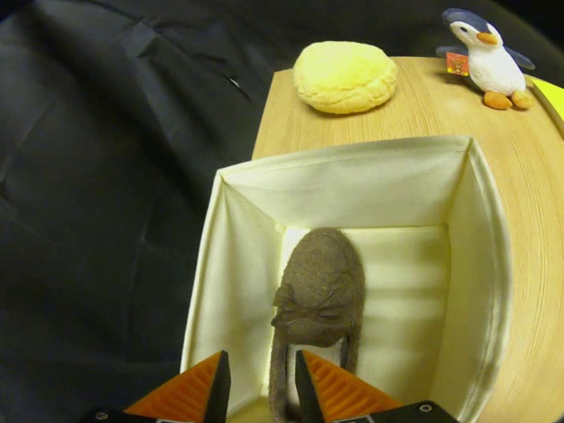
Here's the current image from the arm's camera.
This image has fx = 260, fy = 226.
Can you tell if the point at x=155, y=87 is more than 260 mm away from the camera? Yes.
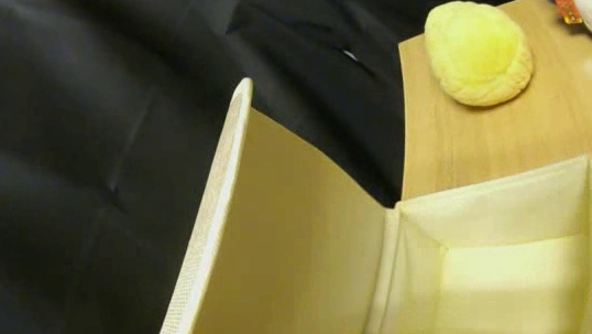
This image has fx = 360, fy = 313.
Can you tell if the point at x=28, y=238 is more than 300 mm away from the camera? Yes.
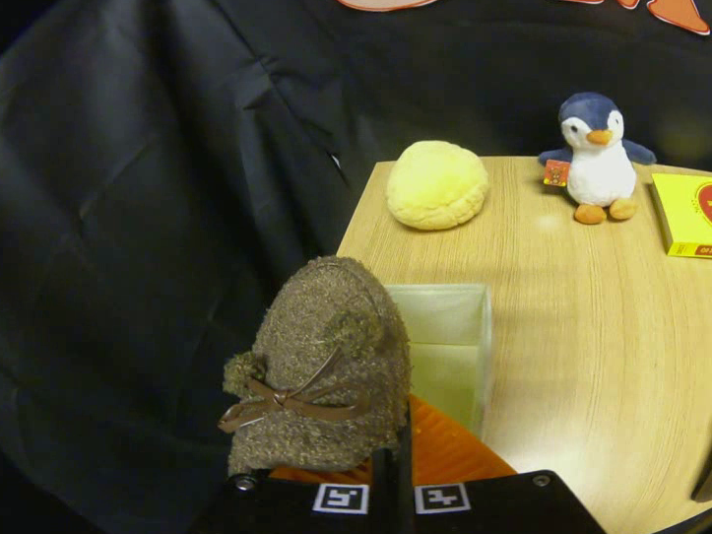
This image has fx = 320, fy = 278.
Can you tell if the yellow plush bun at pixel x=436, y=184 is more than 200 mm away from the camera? Yes.
